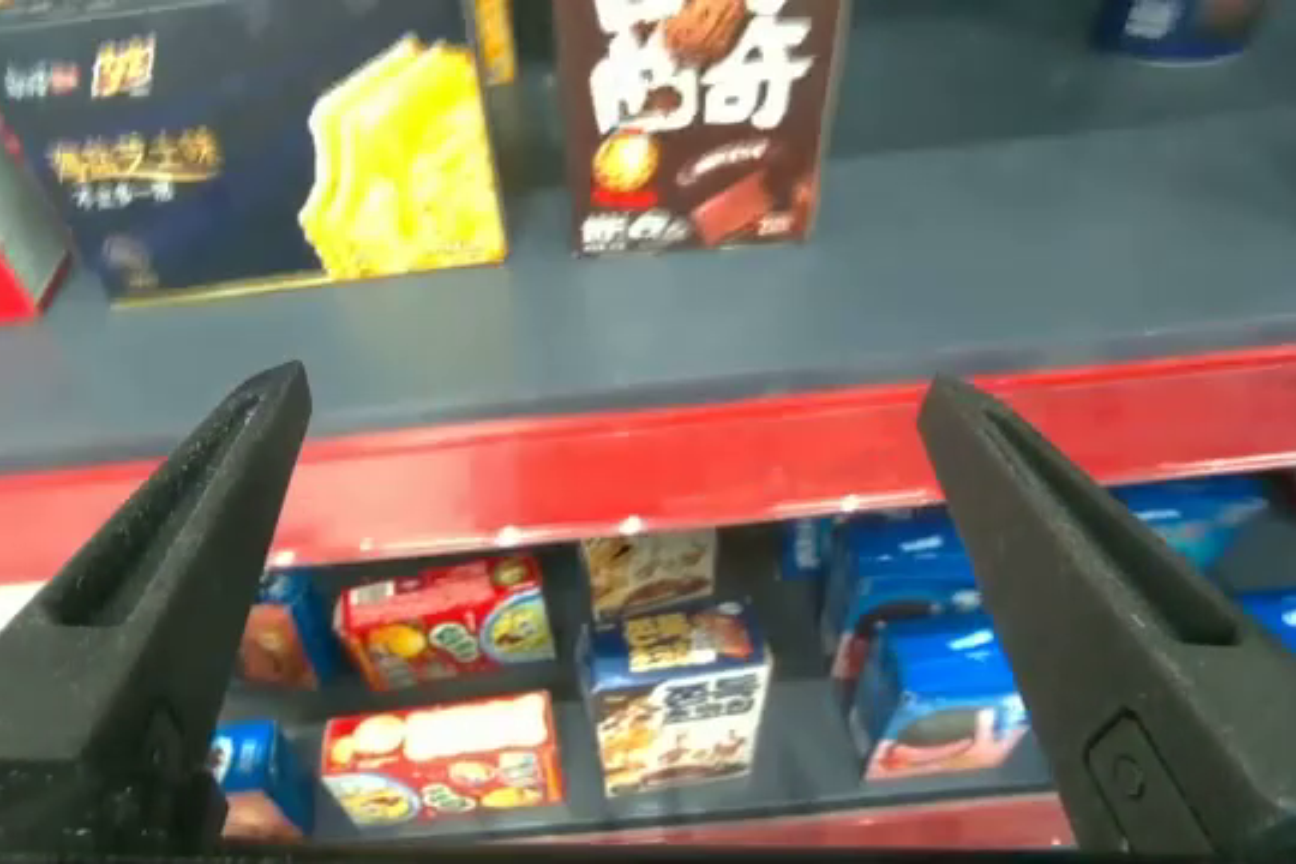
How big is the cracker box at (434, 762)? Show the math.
Physical size ≈ 15.8 cm
Opposite edges: (322, 777), (555, 746)
Size in the image = √((555 - 322)² + (777 - 746)²) = 235 px
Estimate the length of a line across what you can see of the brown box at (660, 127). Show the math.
Physical size ≈ 8.9 cm
Opposite edges: (567, 127), (824, 127)
Size in the image = 824 - 567 = 257 px
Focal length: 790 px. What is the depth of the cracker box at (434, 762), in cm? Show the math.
Depth = focal length × physical size / size in the image = 790 × 15.8 / 235 = 53.1 cm
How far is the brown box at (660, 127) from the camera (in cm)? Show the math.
Depth = focal length × physical size / size in the image = 790 × 8.9 / 257 = 27.4 cm
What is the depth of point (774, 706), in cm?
61.3
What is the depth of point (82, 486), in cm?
26.2
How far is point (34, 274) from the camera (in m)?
0.32
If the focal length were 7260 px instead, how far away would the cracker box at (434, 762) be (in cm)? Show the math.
Depth = focal length × physical size / size in the image = 7260 × 15.8 / 235 = 488.1 cm
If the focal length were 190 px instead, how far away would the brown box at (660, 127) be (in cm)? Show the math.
Depth = focal length × physical size / size in the image = 190 × 8.9 / 257 = 6.6 cm
